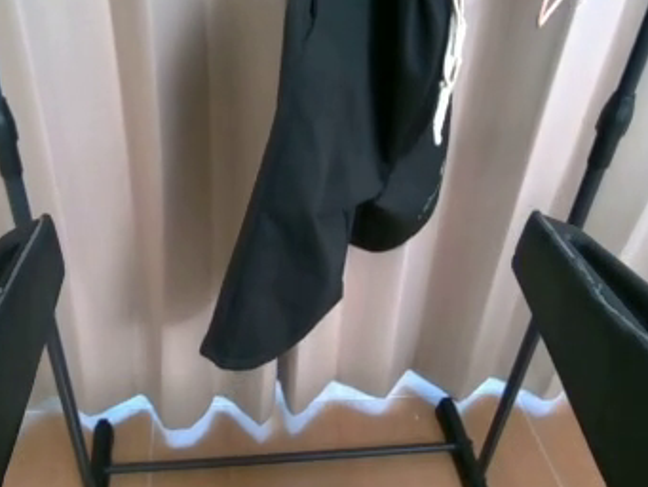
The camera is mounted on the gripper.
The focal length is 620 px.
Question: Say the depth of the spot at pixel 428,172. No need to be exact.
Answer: 94 cm

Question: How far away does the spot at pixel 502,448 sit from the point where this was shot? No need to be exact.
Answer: 140 cm

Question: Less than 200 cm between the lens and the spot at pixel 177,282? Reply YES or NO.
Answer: YES

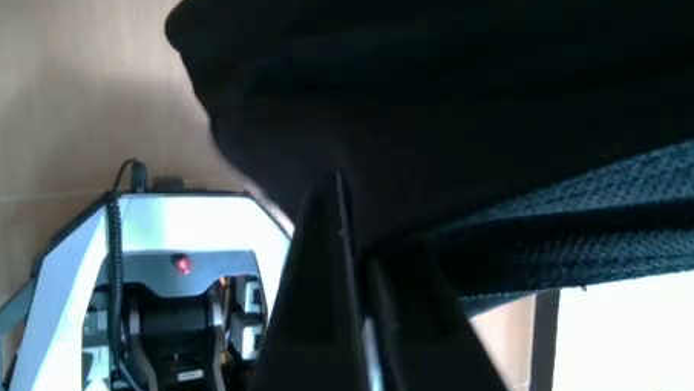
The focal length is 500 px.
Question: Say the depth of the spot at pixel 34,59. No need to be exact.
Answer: 94 cm

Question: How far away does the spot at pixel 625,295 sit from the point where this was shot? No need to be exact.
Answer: 149 cm

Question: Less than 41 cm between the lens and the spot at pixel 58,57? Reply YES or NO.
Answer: NO

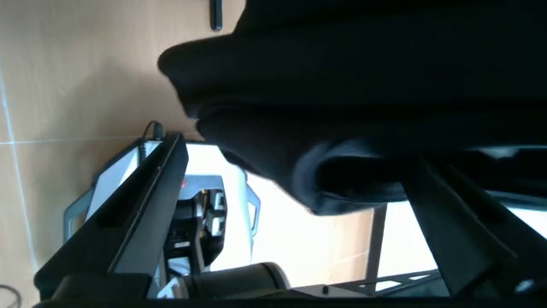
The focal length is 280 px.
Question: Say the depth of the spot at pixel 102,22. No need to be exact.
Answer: 92 cm

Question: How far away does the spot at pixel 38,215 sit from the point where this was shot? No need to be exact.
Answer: 94 cm

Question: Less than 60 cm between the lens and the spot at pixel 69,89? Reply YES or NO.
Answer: NO

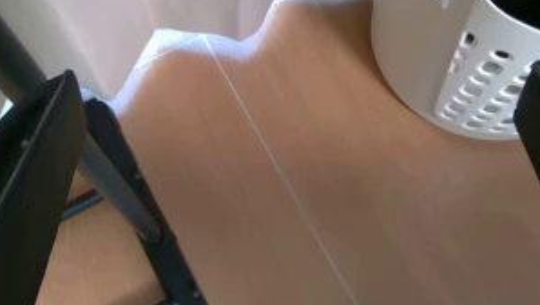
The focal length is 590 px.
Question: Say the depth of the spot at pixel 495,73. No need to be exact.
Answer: 59 cm

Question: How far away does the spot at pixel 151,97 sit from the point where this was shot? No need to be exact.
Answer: 83 cm

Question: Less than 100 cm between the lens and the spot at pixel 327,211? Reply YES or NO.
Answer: YES

